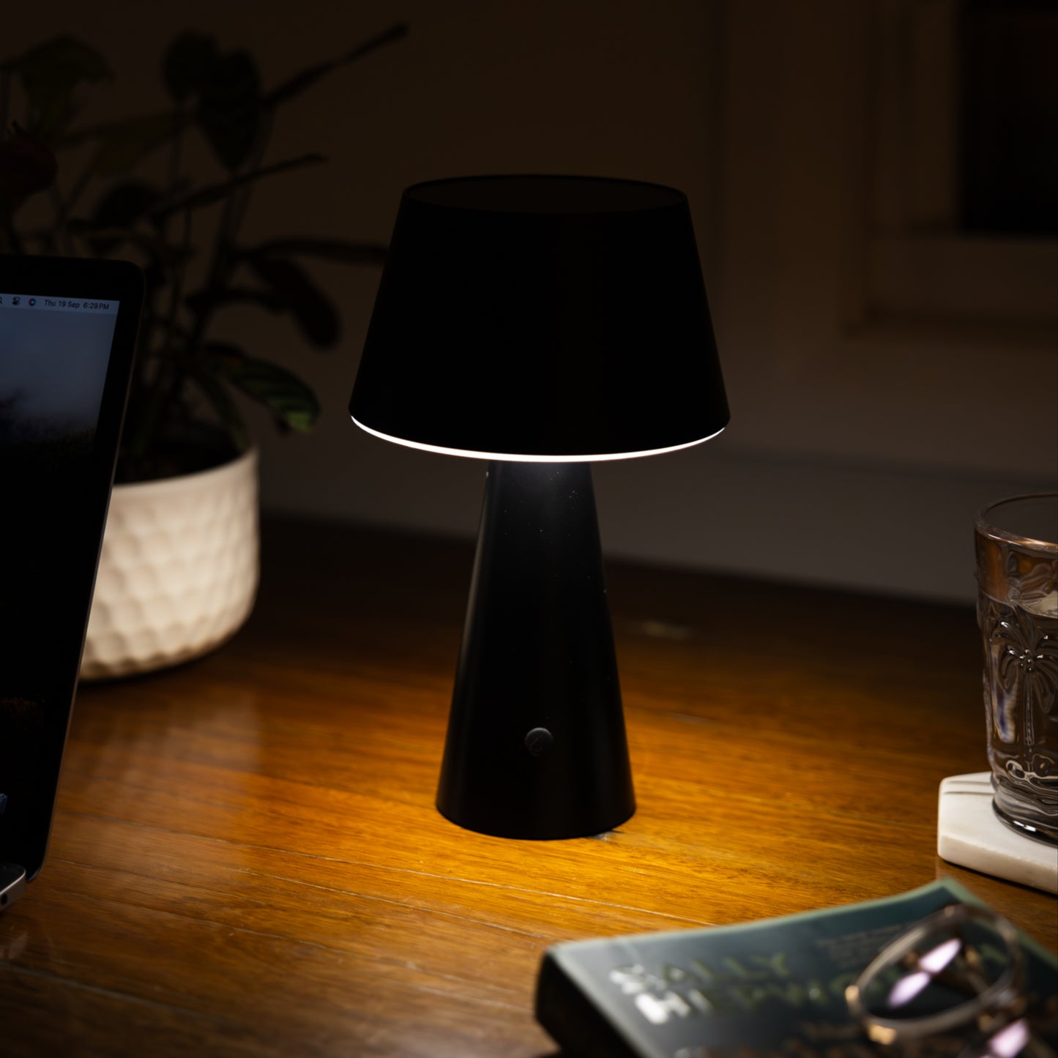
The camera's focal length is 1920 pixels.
Comparing the black table lamp @ <539, 403> with the conical lamp base @ <539, 668> by longest dimension, the larger is the black table lamp.
Measured end to end, the glowing light ring under shade @ <530, 457> is approximately 14.4cm.
The breadth of the black table lamp @ <539, 403> is about 14.7cm.
A straight line from the black table lamp @ <539, 403> to the white textured ceramic pot @ <173, 570> would be 30.1cm long.
To grasp the conical lamp base @ <539, 668>, the gripper must open about 6.7cm.
Seen from the camera, the conical lamp base @ <539, 668> lies at a depth of 82.5cm.
In the depth comparison of the glowing light ring under shade @ <530, 457> and the white textured ceramic pot @ <173, 570>, the closer one is the glowing light ring under shade.
